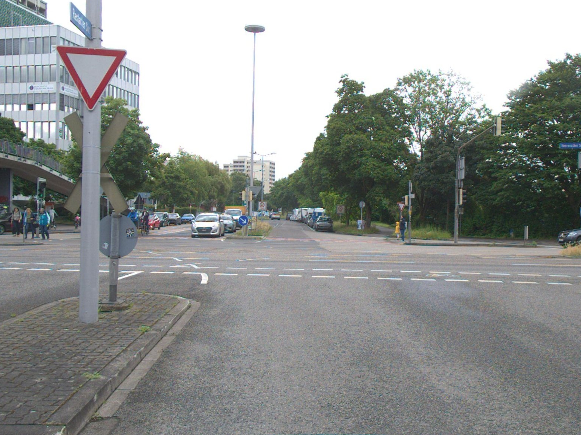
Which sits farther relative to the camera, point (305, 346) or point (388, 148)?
point (388, 148)

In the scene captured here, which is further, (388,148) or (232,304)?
(388,148)

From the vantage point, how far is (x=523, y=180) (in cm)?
4452

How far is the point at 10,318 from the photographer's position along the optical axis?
8054mm

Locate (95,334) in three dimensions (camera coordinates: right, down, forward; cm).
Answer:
(-223, 128, 694)

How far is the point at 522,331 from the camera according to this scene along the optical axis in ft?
24.3

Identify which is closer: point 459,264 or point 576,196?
point 459,264

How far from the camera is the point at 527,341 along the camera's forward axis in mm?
6916

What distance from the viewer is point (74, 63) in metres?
7.35

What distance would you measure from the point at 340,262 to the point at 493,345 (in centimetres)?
1084

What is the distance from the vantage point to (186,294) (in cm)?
1015

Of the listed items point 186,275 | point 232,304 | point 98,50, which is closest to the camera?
point 98,50

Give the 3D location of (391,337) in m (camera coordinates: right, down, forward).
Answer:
(1.19, 1.35, 7.08)

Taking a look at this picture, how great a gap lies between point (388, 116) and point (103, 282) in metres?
48.4

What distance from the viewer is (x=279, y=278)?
12.3 meters

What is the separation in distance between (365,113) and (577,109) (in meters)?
19.9

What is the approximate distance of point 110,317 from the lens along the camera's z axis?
7.80 m

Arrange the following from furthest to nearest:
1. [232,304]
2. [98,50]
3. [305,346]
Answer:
1. [232,304]
2. [98,50]
3. [305,346]

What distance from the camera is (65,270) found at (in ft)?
44.3

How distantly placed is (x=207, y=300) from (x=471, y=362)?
484 centimetres

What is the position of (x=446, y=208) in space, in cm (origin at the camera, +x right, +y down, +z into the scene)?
(1458, -83, 5594)

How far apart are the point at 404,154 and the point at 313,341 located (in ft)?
165

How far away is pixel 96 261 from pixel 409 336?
11715 millimetres
